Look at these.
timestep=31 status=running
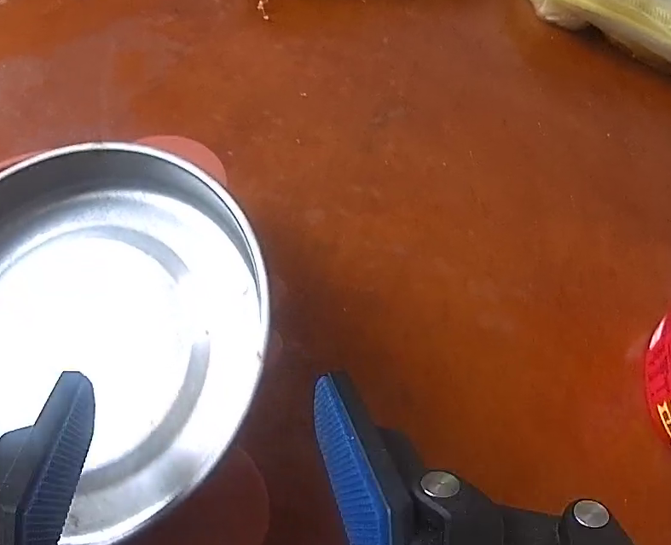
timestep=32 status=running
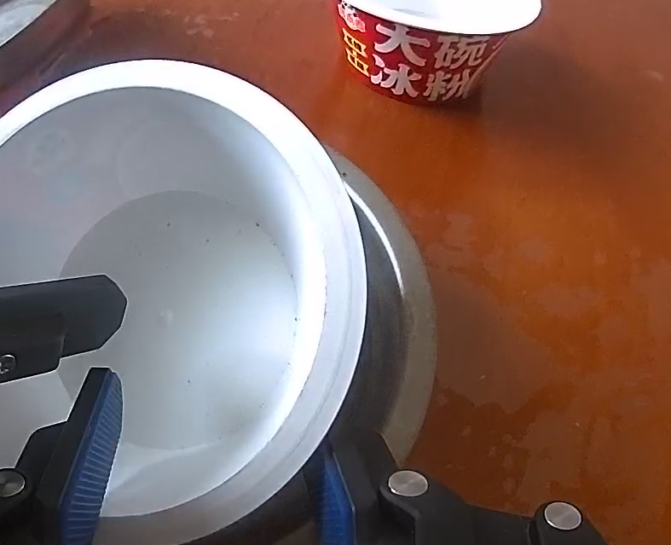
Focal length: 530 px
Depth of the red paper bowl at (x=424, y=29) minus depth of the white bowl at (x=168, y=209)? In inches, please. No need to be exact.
My estimate is 2 inches.
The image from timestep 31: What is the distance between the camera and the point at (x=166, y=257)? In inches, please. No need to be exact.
Estimated at 6 inches.
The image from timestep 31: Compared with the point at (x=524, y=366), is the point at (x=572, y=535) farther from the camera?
No
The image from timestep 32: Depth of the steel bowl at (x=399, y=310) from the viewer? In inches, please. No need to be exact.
Maybe 5 inches.
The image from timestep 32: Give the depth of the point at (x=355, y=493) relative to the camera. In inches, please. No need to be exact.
3 inches from the camera.
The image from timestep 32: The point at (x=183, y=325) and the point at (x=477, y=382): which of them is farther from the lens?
The point at (x=477, y=382) is the farther one.
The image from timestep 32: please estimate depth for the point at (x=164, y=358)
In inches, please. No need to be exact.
Depth: 5 inches.
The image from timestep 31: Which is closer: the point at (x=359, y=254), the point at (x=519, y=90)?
The point at (x=359, y=254), by the look of it.
